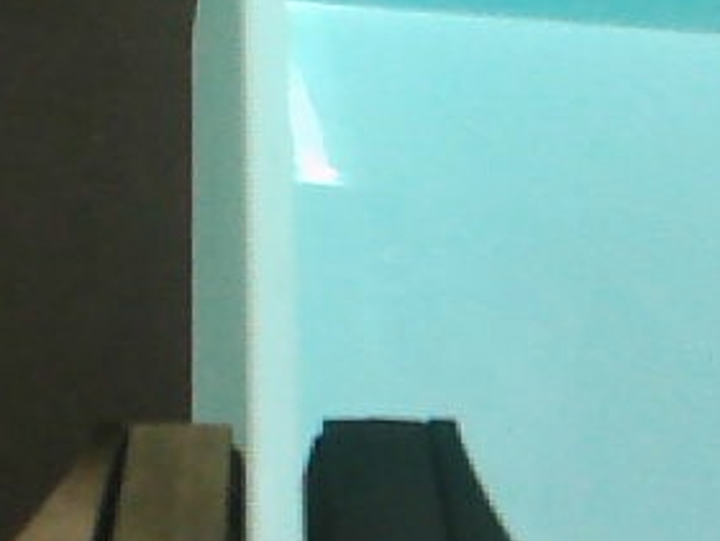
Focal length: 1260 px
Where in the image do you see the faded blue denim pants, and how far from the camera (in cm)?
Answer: No faded blue denim pants in view, so I can't say.
Work out how far the surface at <3, 488> is from the camera's viewpoint.
Answer: Maybe 50.8 cm.
Where in the image do you see the blue bin, and how far from the camera (in cm)?
Answer: <695, 352>, 23.5 cm
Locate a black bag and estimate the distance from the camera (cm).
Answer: This image doesn't seem to have a black bag in it.
